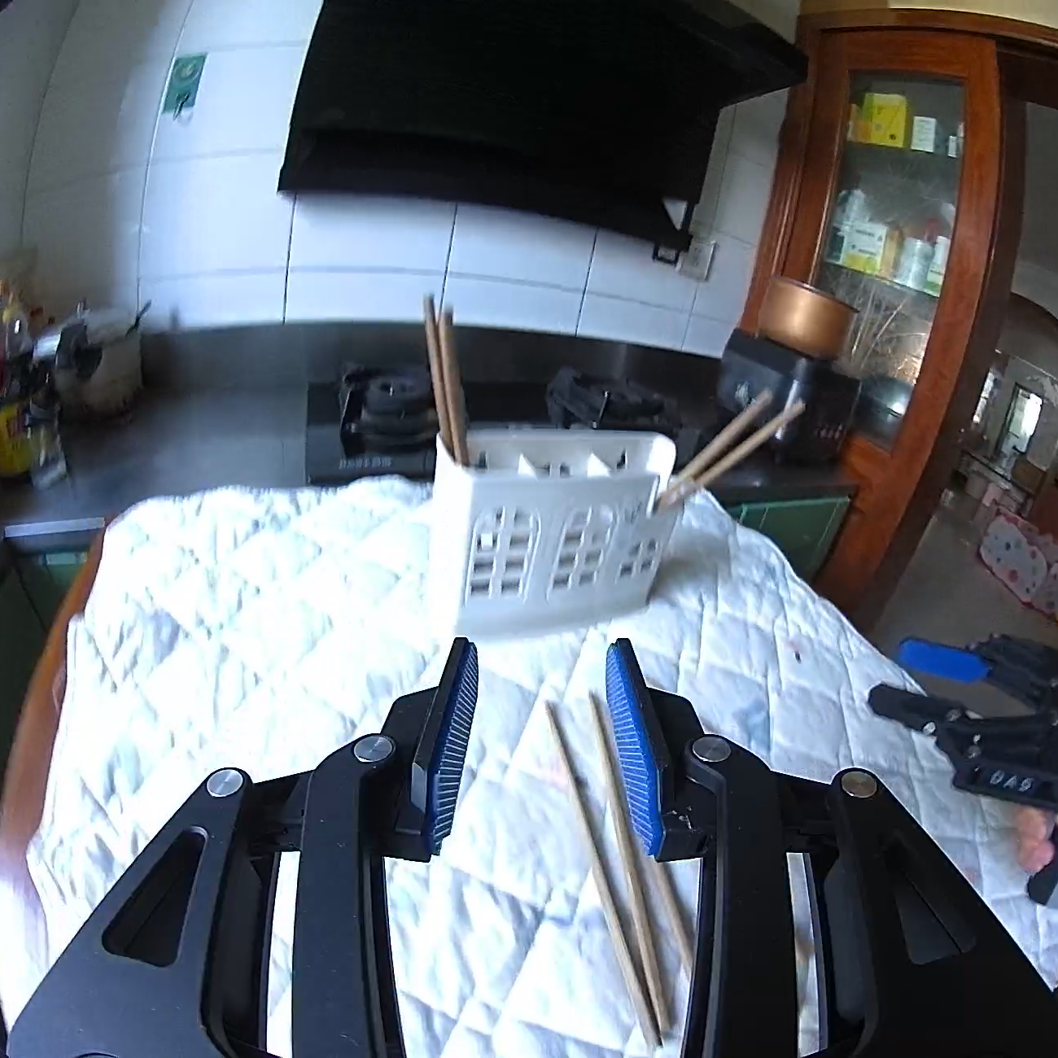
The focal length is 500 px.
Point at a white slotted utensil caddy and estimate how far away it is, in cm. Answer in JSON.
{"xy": [551, 534], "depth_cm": 34.0}
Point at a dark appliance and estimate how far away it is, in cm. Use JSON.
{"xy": [583, 111], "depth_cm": 74.6}
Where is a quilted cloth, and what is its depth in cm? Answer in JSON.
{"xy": [248, 630], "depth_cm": 32.8}
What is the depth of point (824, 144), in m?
0.89
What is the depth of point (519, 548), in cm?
33.9
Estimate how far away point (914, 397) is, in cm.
86.7
